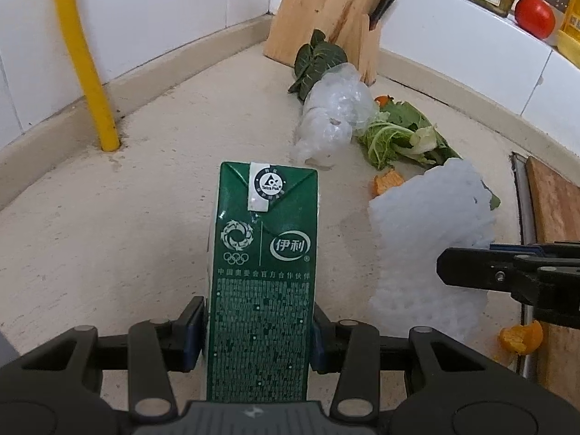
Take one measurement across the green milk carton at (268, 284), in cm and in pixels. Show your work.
Physical size ≈ 3.7 cm
Edges: (210, 281), (314, 288)
Size in the image = √((314 - 210)² + (288 - 281)²) = 104 px
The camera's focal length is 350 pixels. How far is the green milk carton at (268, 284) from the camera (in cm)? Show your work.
Depth = focal length · physical size / size in the image = 350 · 3.7 / 104 = 12.5 cm
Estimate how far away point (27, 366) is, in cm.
6.8
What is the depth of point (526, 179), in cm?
34.0
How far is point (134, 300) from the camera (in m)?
0.212
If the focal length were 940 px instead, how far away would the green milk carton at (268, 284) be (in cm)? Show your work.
Depth = focal length · physical size / size in the image = 940 · 3.7 / 104 = 33.4 cm
